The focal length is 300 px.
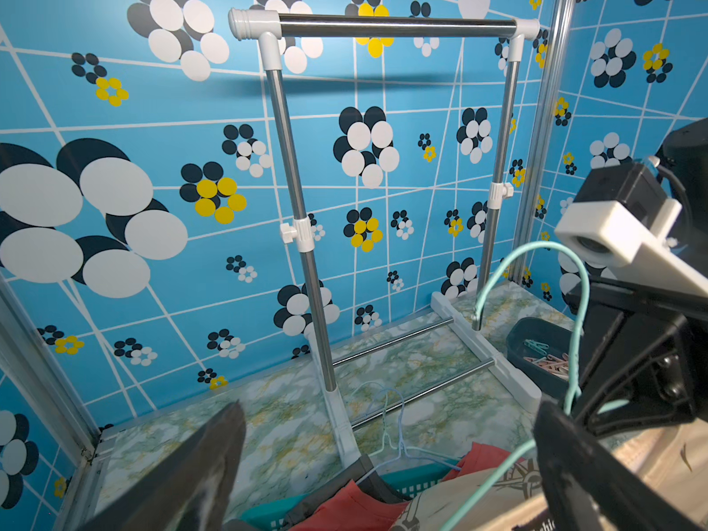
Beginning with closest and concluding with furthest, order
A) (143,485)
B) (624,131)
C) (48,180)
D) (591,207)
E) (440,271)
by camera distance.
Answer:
(143,485) < (591,207) < (48,180) < (624,131) < (440,271)

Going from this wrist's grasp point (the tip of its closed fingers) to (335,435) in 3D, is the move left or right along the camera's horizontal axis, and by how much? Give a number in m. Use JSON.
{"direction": "left", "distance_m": 0.040}

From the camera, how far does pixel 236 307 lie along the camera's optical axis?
71.2 centimetres

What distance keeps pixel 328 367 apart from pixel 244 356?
0.886ft

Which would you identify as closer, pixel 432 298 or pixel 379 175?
pixel 379 175

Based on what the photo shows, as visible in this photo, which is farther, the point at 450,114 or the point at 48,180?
the point at 450,114

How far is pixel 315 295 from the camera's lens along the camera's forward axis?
52.4 cm

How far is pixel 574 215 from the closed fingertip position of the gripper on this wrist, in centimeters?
15.2

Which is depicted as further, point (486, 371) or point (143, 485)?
point (486, 371)

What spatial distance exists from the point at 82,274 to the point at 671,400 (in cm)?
77.8

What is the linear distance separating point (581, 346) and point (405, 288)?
0.71m

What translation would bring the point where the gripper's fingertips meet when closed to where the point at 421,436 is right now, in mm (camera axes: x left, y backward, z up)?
(-127, -497, -269)

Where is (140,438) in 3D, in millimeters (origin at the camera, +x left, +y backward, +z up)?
(414, -650, -316)

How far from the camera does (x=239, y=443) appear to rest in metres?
0.10

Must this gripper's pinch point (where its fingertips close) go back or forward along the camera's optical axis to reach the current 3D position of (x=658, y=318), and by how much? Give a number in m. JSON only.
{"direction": "forward", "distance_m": 0.058}

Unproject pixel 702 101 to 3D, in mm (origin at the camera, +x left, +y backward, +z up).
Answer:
(-683, -497, 301)

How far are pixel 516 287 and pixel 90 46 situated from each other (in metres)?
1.14

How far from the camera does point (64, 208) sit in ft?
1.72

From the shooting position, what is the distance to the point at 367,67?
594mm

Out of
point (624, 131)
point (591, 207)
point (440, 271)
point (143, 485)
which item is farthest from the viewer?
point (440, 271)

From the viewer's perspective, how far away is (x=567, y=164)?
0.77 metres

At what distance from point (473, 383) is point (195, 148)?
733 millimetres

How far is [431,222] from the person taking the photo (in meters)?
0.83

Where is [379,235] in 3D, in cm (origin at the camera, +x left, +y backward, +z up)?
(-7.2, -77.7, 7.7)

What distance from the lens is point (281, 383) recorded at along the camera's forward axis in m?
0.73

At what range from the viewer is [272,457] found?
59.1 centimetres

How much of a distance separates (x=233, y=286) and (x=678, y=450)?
0.70 meters
